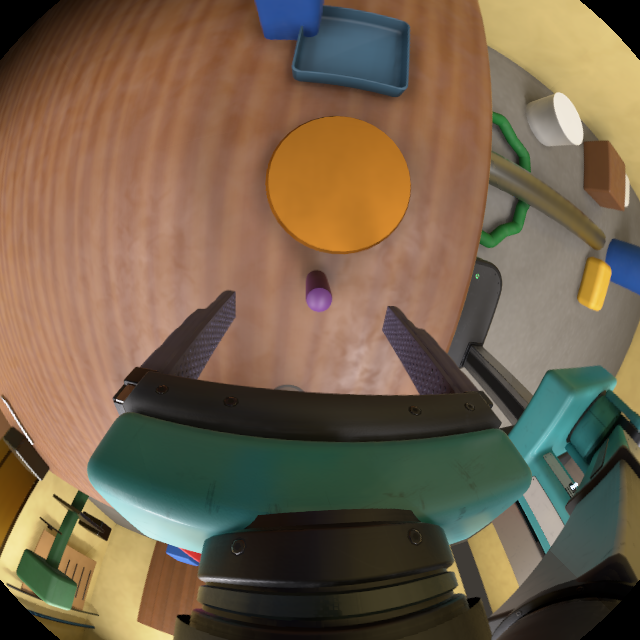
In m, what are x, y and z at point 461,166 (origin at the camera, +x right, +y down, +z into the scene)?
(0.185, -0.200, 0.244)

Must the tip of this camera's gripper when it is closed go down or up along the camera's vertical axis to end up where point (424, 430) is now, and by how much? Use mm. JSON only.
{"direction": "down", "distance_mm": 41}

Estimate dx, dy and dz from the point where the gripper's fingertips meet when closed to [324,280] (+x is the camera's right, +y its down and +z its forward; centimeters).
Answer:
(1.2, -3.4, 4.9)

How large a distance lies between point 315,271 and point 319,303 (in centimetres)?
7.2

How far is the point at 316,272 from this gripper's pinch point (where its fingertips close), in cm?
8.8

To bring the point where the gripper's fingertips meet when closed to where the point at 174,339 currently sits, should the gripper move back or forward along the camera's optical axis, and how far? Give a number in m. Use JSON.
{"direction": "back", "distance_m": 0.094}

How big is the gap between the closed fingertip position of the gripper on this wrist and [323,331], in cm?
12.3

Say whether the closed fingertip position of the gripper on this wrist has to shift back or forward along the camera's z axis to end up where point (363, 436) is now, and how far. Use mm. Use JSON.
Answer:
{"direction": "back", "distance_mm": 145}

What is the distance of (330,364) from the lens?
0.35 meters

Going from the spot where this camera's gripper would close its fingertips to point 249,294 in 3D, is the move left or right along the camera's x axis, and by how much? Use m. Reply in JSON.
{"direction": "left", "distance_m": 0.081}

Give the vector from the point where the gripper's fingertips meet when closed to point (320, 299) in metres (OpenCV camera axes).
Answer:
(0.008, -0.011, 0.020)

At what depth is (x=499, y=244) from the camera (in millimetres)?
1126

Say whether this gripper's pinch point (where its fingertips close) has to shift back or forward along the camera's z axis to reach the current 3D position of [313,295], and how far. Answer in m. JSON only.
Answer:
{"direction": "forward", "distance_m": 0.020}

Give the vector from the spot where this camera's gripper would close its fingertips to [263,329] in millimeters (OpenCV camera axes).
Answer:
(-68, 20, 115)

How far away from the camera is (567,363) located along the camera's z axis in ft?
5.21

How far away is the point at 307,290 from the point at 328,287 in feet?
0.07

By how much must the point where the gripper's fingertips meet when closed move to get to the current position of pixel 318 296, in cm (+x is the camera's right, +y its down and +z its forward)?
(0.6, -1.4, 1.9)

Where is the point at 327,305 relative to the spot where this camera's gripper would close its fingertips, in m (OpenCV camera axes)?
(0.014, -0.006, 0.025)

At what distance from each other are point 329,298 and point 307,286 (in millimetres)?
33

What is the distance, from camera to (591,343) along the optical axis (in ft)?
5.03
